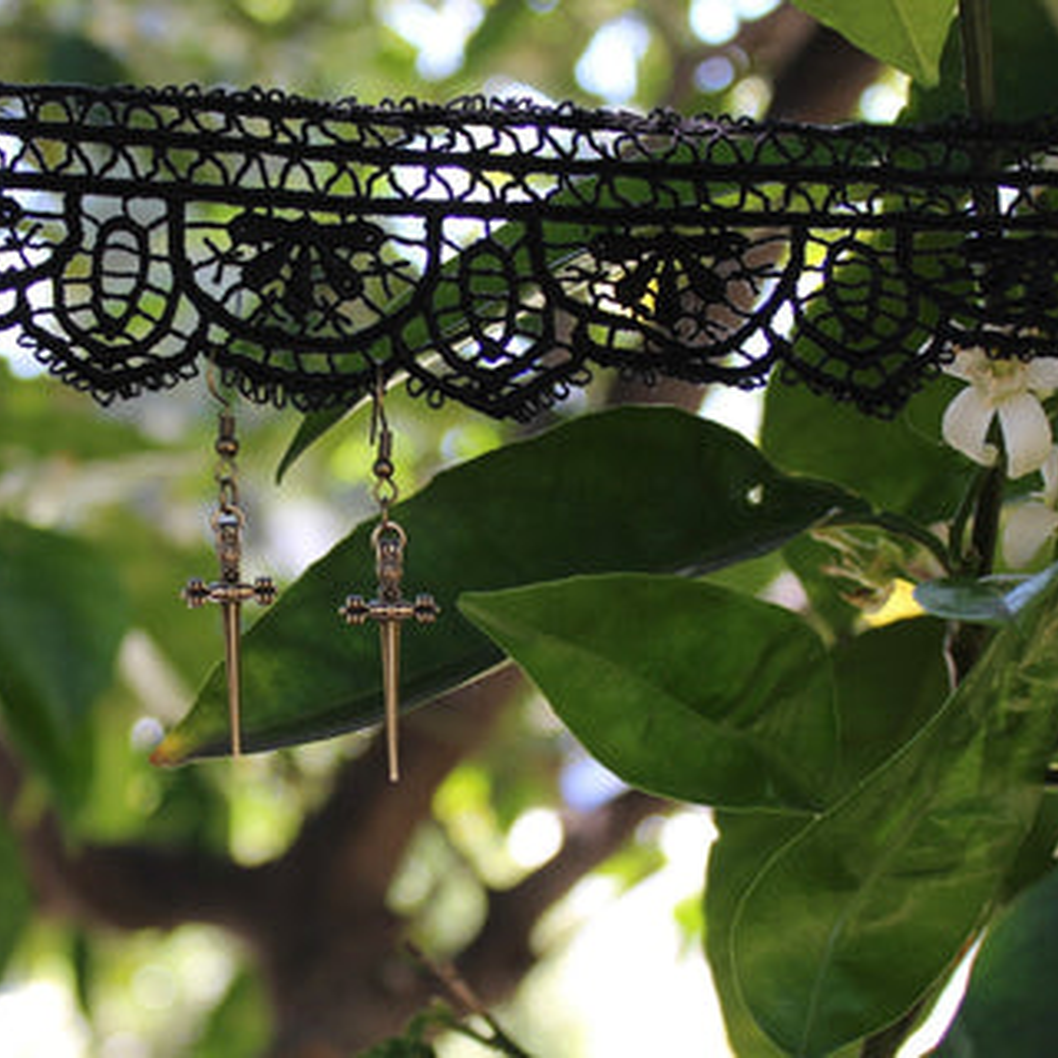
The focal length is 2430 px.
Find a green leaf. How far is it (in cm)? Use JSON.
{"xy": [507, 547], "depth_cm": 30.4}
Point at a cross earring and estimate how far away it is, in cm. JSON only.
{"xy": [388, 576], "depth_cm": 28.8}
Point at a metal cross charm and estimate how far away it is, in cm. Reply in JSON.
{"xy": [229, 576], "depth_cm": 29.0}
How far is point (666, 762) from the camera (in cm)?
29.1
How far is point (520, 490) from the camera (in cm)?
30.4
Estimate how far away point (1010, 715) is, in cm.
27.6
